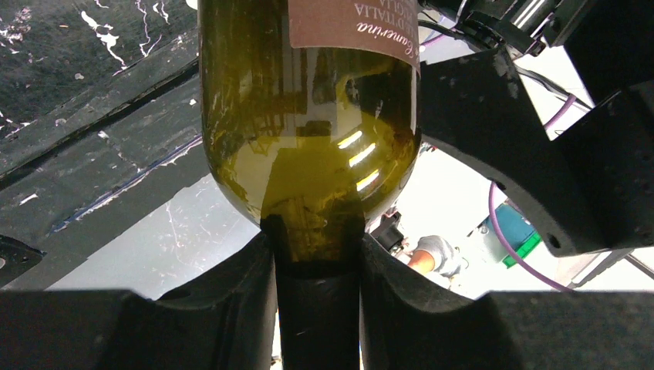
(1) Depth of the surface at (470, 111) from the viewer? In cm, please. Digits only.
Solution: 15.0
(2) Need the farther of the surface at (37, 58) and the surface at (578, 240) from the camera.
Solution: surface at (37, 58)
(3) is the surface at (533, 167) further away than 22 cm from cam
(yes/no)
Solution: no
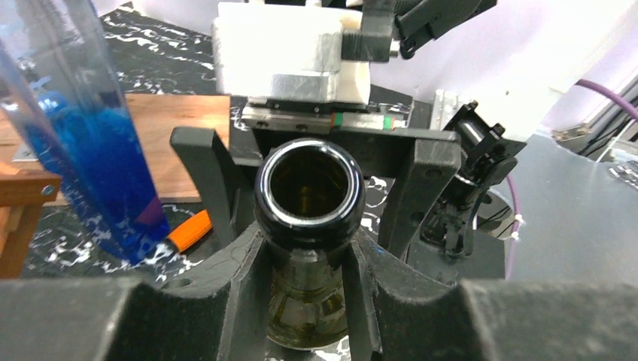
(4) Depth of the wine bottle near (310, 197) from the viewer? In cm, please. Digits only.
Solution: 11.1
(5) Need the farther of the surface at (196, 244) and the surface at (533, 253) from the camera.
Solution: surface at (533, 253)
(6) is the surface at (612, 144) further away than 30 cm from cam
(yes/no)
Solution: yes
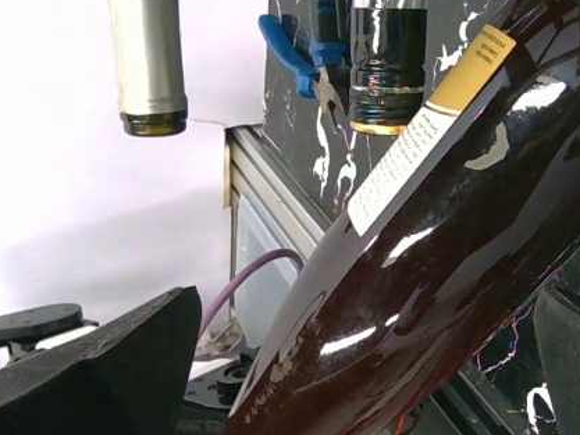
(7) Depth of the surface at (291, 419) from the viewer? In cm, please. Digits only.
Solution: 22.7
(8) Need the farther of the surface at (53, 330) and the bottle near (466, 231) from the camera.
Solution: surface at (53, 330)
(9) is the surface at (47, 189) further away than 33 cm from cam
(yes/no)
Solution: yes
